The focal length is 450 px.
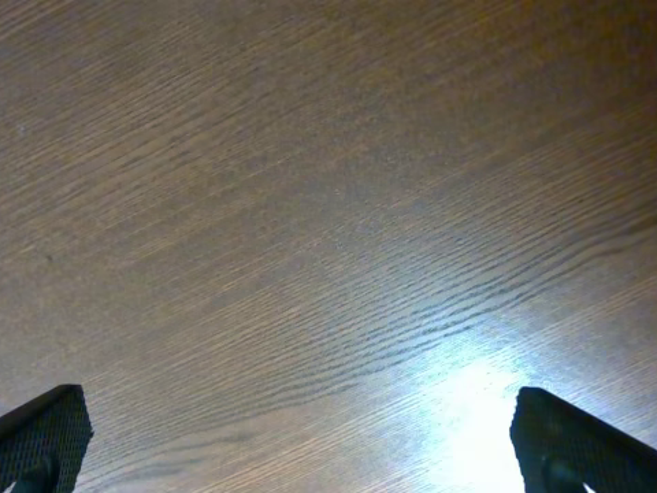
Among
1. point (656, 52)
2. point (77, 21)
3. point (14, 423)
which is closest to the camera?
point (14, 423)

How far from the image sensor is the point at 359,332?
282 millimetres

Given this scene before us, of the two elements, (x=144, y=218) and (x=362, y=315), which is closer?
(x=144, y=218)

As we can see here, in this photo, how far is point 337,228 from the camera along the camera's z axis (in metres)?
0.269

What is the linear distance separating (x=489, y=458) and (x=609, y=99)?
0.242 m

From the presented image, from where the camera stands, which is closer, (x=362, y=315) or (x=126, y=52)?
(x=126, y=52)

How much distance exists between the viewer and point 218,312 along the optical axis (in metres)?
0.268

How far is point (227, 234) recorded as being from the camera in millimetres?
261

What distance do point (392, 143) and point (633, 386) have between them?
0.772ft

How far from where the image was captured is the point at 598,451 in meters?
0.072

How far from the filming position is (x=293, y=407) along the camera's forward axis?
0.285m

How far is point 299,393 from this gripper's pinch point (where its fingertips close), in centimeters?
19.9

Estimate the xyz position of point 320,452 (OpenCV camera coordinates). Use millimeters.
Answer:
(-5, 136, 293)

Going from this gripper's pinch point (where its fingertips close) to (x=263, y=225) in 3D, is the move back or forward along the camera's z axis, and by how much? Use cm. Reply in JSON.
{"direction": "forward", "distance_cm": 16.8}

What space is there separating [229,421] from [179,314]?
77 mm

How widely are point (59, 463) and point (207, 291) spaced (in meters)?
0.186

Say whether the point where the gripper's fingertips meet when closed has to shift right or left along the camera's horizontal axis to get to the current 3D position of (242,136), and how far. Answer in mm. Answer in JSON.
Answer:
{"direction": "left", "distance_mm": 42}

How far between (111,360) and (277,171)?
15.4 cm

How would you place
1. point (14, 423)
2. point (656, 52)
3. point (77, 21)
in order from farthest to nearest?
point (656, 52), point (77, 21), point (14, 423)

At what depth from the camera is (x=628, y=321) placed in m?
0.306

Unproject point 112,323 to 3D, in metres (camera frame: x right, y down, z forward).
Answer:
(-0.131, 0.047, 0.260)

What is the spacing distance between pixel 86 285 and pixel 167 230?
59mm

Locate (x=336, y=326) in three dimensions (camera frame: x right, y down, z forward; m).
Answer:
(0.004, 0.050, 0.279)

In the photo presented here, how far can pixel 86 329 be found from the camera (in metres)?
0.259

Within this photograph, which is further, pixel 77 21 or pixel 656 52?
pixel 656 52

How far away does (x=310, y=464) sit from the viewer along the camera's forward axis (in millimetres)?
294

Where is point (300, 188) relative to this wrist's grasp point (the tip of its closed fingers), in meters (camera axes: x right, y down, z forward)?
(-0.010, -0.069, 0.167)
